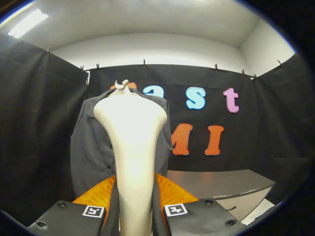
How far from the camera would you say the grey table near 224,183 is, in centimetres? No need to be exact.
Roughly 44 centimetres.

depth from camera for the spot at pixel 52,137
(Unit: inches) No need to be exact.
Roughly 28 inches.

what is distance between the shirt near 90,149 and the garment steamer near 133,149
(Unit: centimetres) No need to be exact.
Roughly 43 centimetres.

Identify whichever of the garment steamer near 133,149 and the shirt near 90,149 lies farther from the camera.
The shirt.

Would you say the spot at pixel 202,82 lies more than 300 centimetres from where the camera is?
Nope.

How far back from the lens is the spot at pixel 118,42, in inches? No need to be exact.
Roughly 67 inches.

